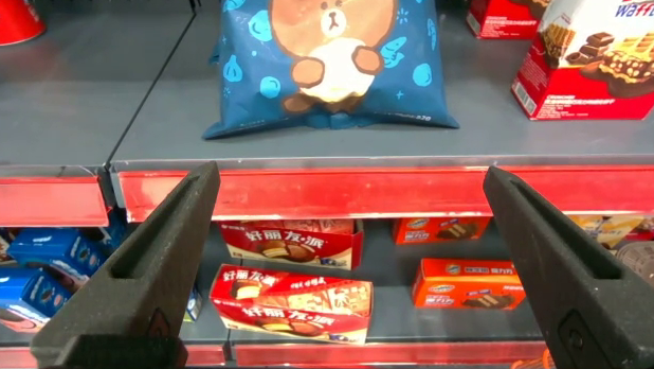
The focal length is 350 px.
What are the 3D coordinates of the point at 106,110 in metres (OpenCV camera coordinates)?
(-0.199, -0.066, 0.312)

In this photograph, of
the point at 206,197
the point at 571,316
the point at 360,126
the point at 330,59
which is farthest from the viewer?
the point at 360,126

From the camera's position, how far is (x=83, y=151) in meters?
0.276

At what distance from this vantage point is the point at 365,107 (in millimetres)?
260

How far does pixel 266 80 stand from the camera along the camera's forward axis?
238 millimetres

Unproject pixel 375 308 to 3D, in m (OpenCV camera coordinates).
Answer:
(0.083, 0.214, 0.600)

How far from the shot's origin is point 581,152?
0.263m

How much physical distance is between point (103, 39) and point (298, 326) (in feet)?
1.512

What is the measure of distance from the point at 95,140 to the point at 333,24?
0.214 meters

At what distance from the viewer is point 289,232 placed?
1.948 feet

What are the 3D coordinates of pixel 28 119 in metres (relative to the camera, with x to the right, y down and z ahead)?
(-0.265, -0.058, 0.307)

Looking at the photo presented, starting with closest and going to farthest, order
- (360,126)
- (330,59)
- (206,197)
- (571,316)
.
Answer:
(571,316) → (206,197) → (330,59) → (360,126)

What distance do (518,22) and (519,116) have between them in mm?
150

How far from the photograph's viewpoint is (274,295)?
506mm

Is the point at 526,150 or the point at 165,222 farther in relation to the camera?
the point at 526,150

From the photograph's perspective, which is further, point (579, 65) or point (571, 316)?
point (579, 65)

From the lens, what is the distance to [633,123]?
286mm

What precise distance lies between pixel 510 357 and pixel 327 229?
1.243ft

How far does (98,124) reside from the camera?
0.299 meters

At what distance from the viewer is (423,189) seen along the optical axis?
0.272 meters

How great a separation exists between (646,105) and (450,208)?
17.9 cm

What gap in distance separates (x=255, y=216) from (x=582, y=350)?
0.756ft

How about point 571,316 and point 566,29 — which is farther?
point 566,29
